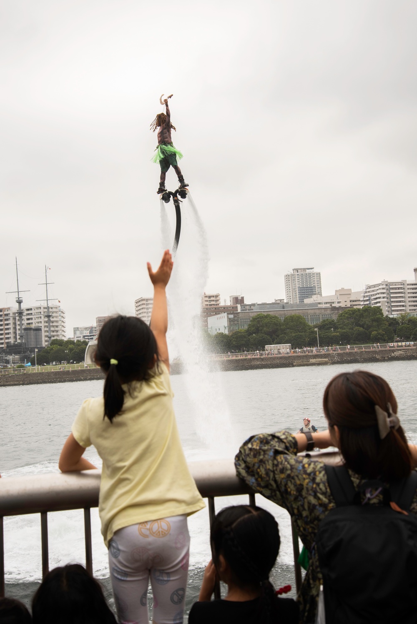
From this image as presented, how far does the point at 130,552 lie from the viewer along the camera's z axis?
2.20 metres

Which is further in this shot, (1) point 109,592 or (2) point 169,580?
(1) point 109,592

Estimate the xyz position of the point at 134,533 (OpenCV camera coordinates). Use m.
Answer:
(-0.32, 0.97, 2.20)

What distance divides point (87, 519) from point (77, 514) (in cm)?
1192

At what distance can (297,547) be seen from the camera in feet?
8.55

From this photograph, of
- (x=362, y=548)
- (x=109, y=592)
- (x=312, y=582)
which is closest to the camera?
(x=362, y=548)

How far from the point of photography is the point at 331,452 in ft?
7.93

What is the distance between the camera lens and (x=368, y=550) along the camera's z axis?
1.75 meters

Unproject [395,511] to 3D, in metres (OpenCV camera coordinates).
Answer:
(0.68, 0.72, 1.83)

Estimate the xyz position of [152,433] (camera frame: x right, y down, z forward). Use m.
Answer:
(-0.26, 0.57, 2.34)

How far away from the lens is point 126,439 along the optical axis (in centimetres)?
234

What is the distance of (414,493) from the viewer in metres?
1.94

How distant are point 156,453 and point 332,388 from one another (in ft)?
2.86

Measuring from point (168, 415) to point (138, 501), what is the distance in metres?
0.41

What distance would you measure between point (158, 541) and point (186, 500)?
213 mm

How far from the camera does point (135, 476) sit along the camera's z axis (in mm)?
2309

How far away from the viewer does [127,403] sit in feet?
7.73

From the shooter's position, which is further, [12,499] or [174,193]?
[174,193]

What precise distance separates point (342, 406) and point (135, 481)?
3.26 feet

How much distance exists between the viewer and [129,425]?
235 cm

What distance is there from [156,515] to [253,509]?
0.43m

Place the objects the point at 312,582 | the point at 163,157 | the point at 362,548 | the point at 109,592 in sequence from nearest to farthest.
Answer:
the point at 362,548 < the point at 312,582 < the point at 109,592 < the point at 163,157
